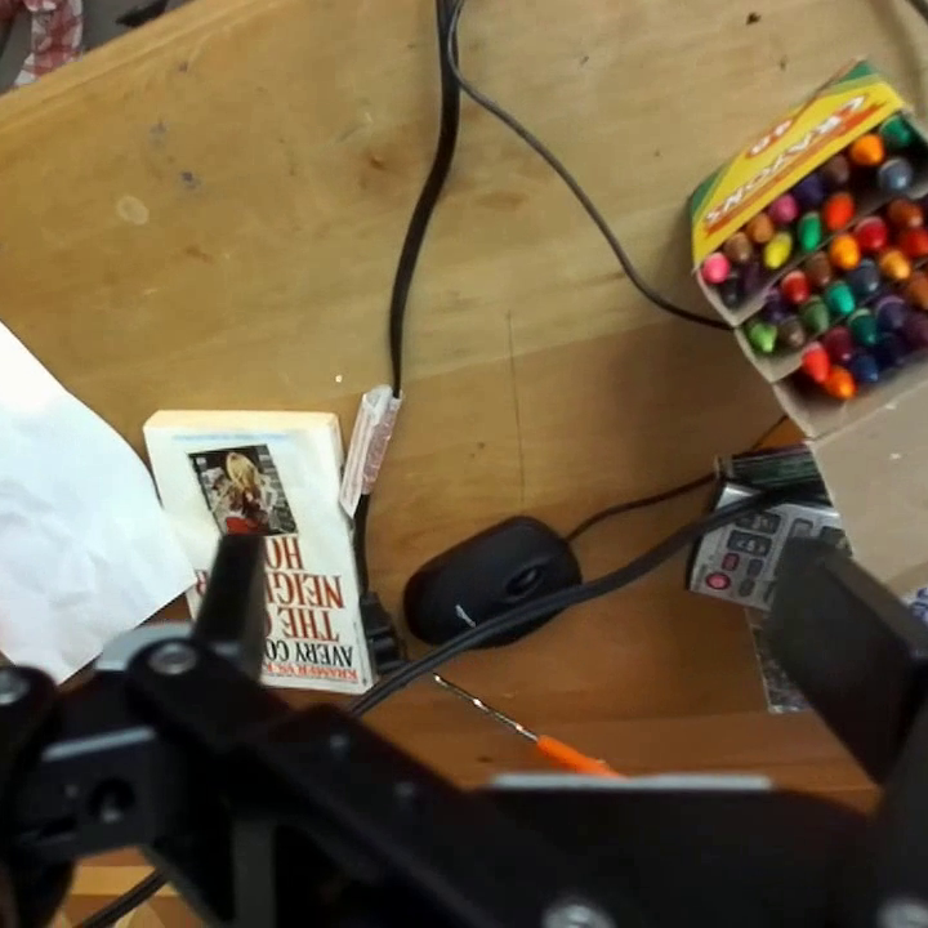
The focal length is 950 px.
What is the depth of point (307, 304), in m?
0.460
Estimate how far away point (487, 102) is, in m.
0.386
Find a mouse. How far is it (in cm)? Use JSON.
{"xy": [511, 565], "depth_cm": 47.9}
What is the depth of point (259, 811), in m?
0.093
